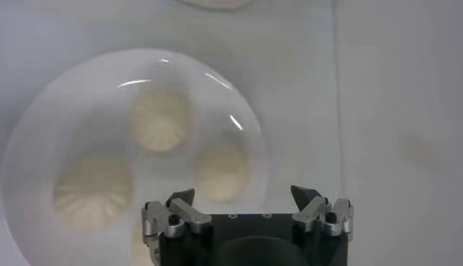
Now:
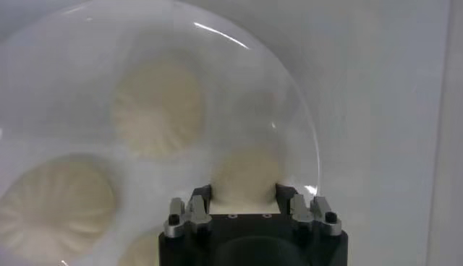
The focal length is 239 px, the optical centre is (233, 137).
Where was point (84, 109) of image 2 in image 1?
[107, 122]
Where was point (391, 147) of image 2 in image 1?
[310, 144]
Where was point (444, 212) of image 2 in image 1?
[348, 186]
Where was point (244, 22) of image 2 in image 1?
[211, 65]
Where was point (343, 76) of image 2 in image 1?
[275, 99]
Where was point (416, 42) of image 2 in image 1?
[317, 78]
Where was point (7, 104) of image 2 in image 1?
[56, 119]
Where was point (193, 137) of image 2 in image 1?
[182, 140]
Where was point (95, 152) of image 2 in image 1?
[115, 152]
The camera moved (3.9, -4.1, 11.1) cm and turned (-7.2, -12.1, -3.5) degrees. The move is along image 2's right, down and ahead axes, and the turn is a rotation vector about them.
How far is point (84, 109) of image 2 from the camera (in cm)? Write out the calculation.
In image 1: (107, 122)
Lens distortion: small
Without the rotation = (107, 122) rotated by (7.2, 12.1, 3.5) degrees = (166, 88)
Shift in x = 166 − 84 = 82 px
Pixels from centre = 166 − 233 = -67 px
Depth = (focal length × move right − pixels from centre × move ahead) / shift = (239 × 3.9 − (-67) × 11.1) / 82 = (932.1 − (-743.7)) / 82 = 1675.8 / 82 = 20.4 cm
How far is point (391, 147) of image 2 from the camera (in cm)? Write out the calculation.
In image 1: (310, 144)
Lens distortion: small
Without the rotation = (310, 144) rotated by (7.2, 12.1, 3.5) degrees = (371, 120)
Shift in y = 120 − 147 = -27 px
Pixels from centre = 120 − 137 = -17 px
Depth = (focal length × move down − pixels from centre × move ahead) / shift = (239 × (-4.1) − (-17) × 11.1) / (-27) = (-979.9 − (-188.7)) / (-27) = -791.2 / (-27) = 29.3 cm
